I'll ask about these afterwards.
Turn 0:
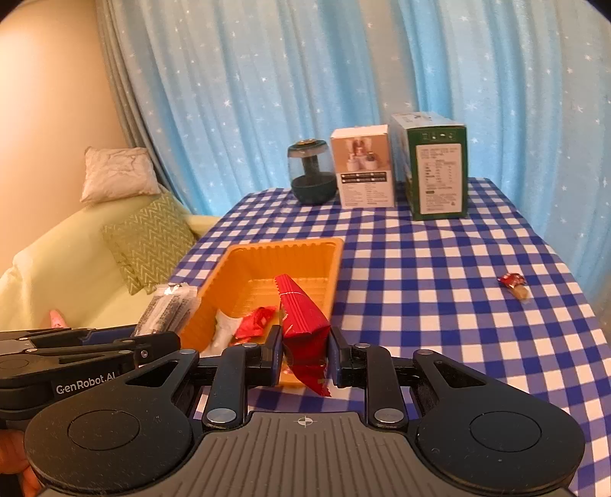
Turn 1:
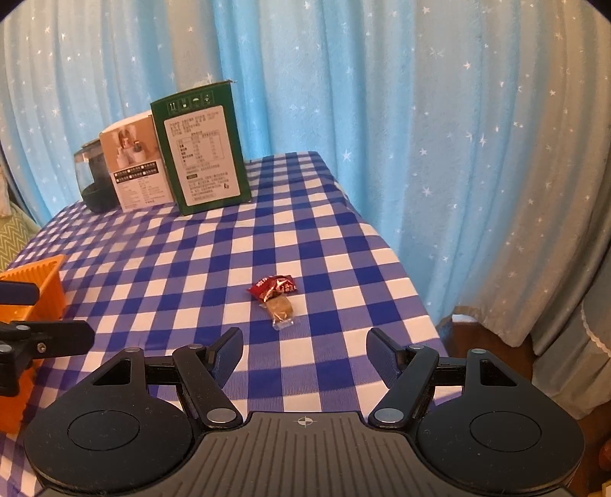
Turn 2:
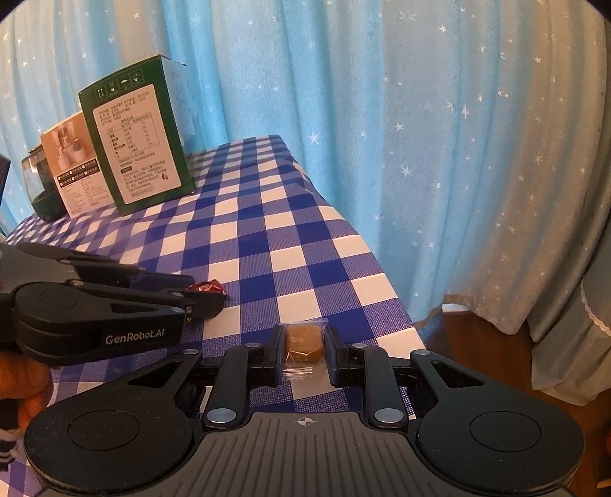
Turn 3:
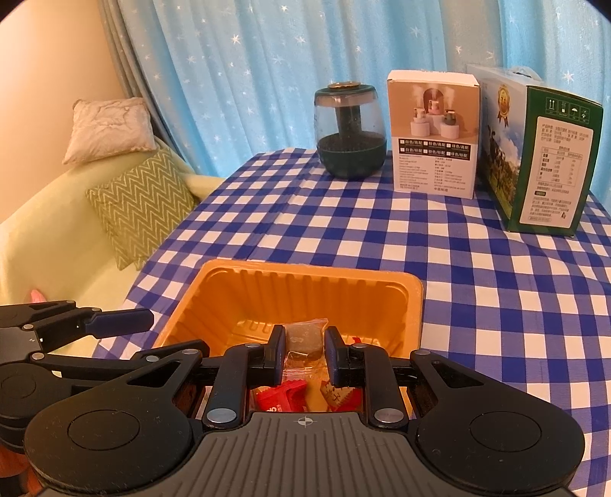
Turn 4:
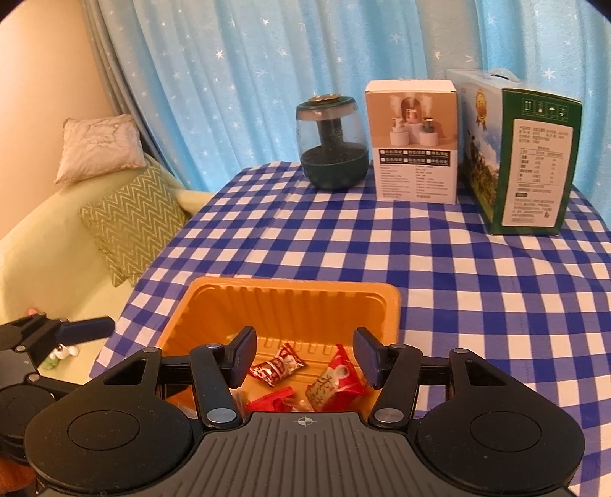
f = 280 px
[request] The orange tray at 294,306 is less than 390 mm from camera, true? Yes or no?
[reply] yes
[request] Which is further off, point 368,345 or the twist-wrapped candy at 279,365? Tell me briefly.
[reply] The twist-wrapped candy at 279,365 is more distant.
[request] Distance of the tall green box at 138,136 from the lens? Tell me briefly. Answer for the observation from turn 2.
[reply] About 301 mm.
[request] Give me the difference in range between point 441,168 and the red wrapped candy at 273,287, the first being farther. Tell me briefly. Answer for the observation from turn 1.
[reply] Point 441,168 is farther by 371 mm.
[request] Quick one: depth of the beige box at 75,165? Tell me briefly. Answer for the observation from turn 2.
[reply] 359 mm or so.
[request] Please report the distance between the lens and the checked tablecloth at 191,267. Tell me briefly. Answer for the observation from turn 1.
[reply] 340 mm.
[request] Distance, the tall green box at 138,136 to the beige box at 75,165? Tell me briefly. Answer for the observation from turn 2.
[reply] Looks like 193 mm.
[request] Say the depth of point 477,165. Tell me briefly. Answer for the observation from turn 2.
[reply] 617 mm.
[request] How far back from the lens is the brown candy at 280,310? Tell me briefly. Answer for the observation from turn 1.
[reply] Estimated at 261 mm.
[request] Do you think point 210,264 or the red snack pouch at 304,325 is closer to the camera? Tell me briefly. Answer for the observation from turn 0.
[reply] Should be the red snack pouch at 304,325.
